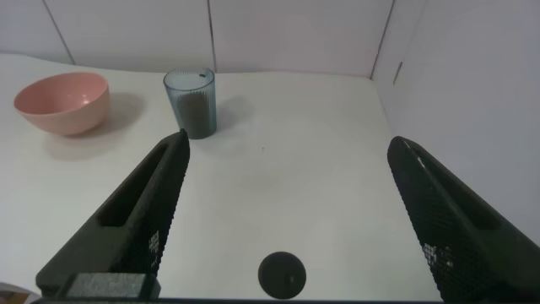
What are the coordinates, in centimetres, of the cup in a camera-centered frame with axes x forward, y left, z up? Answer: 44.6, 12.7, 8.6
